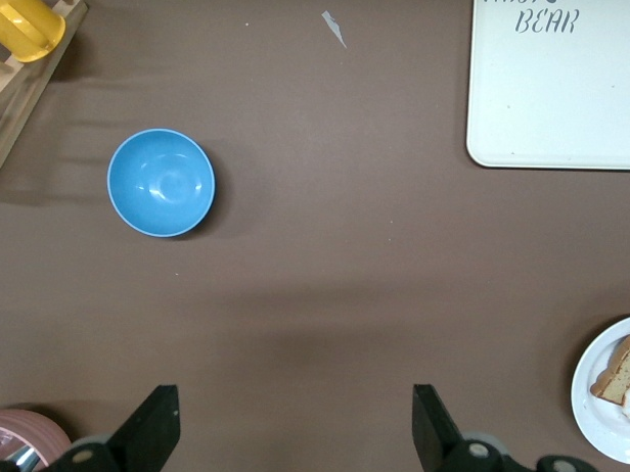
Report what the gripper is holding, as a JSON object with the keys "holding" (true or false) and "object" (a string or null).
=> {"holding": false, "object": null}
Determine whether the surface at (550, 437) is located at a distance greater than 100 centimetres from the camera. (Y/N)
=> N
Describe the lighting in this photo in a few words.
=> Soft, even light with gentle shadows
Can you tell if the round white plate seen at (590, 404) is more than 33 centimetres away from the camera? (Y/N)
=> Y
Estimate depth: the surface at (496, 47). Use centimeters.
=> Roughly 52.3 centimetres from the viewpoint.
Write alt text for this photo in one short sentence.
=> A blue bowl sits on a brown tabletop, with a yellow mug, a white tray, a plate of bread and a pink container at the edges.
